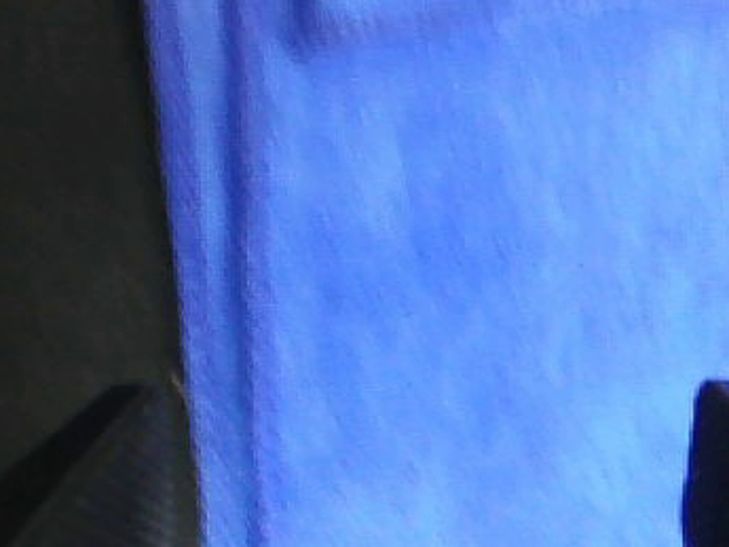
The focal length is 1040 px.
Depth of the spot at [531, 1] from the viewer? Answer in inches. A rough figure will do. 7 in from the camera.
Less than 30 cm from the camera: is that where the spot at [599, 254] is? yes
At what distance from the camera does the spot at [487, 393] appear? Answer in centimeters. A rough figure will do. The spot at [487, 393] sits about 20 cm away.
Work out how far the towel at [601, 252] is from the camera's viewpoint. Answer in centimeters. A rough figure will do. Roughly 20 cm from the viewpoint.
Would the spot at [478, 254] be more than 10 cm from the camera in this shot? yes
